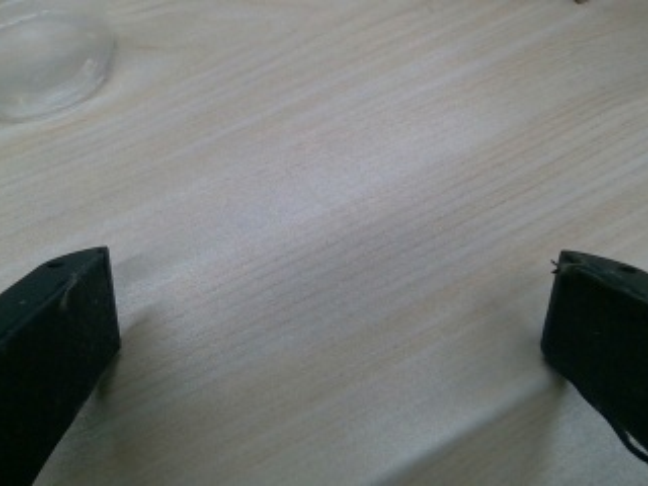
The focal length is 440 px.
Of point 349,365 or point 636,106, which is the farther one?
point 636,106

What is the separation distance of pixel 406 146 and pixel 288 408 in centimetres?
7.4

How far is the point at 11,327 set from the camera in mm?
55

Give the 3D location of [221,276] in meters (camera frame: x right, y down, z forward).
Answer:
(-0.024, 0.008, 0.101)

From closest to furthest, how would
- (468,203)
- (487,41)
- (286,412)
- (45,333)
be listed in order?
(45,333) → (286,412) → (468,203) → (487,41)

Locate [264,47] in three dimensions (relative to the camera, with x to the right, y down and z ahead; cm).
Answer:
(-1.9, -6.1, 13.6)

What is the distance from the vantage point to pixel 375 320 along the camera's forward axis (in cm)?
9.8

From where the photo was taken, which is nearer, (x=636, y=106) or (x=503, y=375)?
(x=503, y=375)

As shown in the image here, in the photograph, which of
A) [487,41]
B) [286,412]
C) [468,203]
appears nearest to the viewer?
[286,412]

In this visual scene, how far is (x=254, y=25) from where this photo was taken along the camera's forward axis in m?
0.141

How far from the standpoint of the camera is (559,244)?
0.361 ft

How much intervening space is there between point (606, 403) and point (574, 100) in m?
0.092

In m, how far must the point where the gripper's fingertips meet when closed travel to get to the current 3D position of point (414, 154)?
0.039

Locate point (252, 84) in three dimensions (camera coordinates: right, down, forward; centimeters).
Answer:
(-2.2, -4.7, 12.9)

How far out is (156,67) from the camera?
0.130 metres

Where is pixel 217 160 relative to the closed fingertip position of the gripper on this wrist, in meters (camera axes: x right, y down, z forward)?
(-0.029, -0.029, 0.002)

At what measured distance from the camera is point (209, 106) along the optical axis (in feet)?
0.407

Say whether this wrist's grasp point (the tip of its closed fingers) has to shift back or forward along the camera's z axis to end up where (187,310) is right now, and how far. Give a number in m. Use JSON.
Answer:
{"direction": "back", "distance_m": 0.017}

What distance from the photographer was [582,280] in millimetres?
77

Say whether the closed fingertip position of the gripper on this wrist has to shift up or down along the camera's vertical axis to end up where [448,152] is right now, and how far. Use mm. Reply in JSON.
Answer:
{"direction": "up", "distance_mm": 32}

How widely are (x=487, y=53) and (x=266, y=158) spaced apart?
3.09 inches

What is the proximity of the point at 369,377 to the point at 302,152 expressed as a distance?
6.0 centimetres

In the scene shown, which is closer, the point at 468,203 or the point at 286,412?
the point at 286,412

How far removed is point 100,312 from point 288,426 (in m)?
0.042

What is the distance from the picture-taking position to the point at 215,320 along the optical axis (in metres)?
0.096

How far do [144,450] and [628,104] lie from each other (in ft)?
0.508

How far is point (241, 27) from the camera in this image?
140 mm
